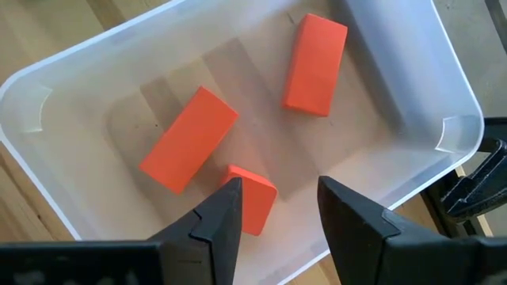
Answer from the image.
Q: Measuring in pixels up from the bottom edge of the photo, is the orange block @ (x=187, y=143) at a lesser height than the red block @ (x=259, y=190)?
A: no
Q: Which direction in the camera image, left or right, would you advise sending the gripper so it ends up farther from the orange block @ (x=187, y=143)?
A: right
